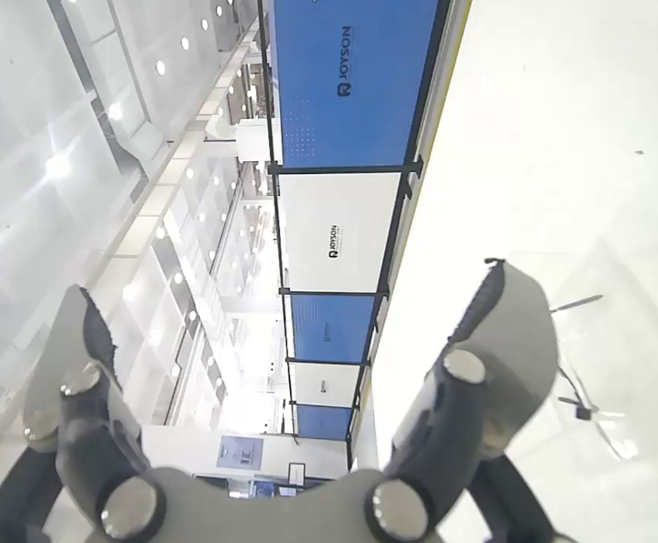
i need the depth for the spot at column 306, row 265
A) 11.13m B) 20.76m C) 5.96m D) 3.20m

D

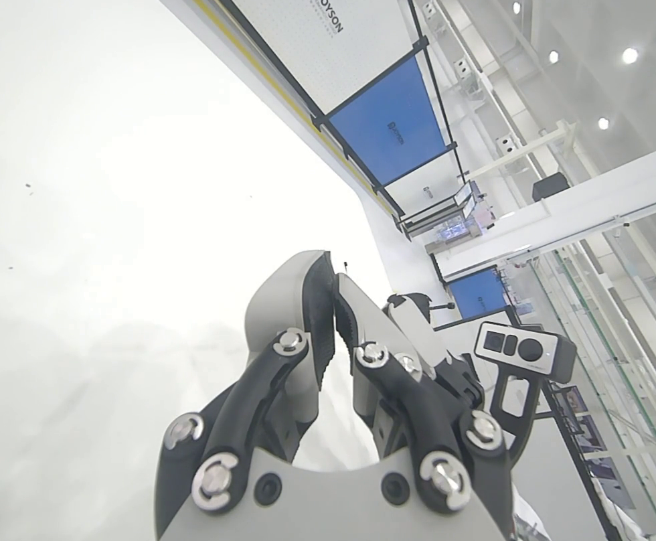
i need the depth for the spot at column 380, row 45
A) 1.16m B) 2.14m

B

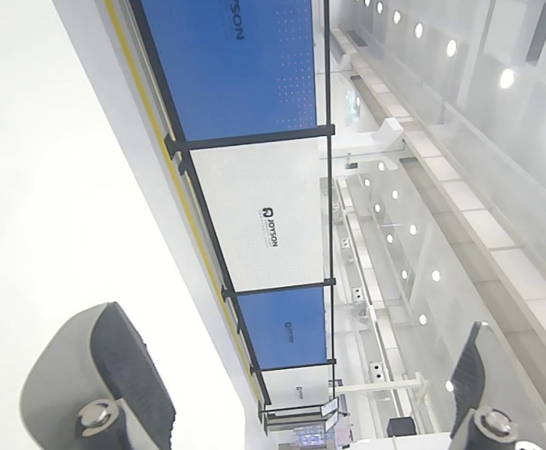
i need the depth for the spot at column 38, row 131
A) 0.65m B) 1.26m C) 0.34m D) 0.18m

C

